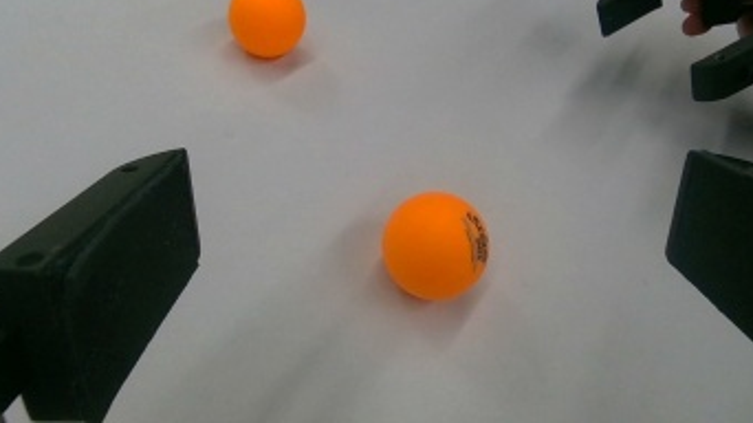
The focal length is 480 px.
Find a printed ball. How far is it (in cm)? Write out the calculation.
Location: (437, 247)
Endpoints: (434, 192), (434, 300)
Apparent span = 300 - 192 = 108 px
True span ≈ 3.9 cm
Depth = focal length · true span / apparent span = 480 · 3.9 / 108 = 17.3 cm
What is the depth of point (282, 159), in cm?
21.8
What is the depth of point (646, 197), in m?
0.255
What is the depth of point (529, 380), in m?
0.176
